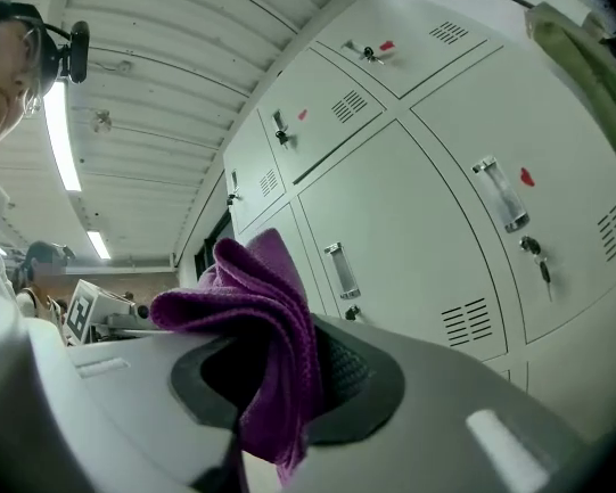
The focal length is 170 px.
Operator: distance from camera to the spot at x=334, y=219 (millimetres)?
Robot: 344 mm
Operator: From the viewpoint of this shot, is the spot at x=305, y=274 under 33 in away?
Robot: Yes
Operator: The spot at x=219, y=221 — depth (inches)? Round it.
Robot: 108 in
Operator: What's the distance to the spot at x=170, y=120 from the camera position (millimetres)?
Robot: 1115 mm
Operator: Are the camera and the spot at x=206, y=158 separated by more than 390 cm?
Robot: No
